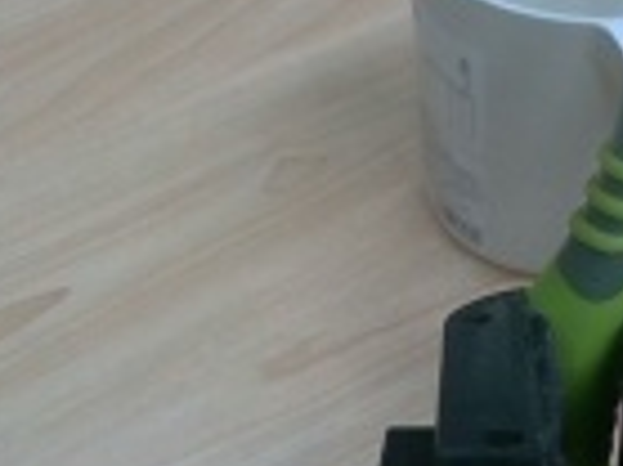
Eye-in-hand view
[request] Given the surface at 535,78 and the surface at 226,441, return the one closer to the camera.
[reply] the surface at 535,78
[request] What depth would a depth sensor at the camera report for the white cup @ 526,78 in inches?
[reply] around 8.2 inches
[request] Which has the lower depth value, the surface at 78,293 or the toothbrush @ 593,284?
[reply] the toothbrush @ 593,284
[request] 16 inches — is the surface at 248,418 closer than that to the camera? (yes/no)
[reply] yes
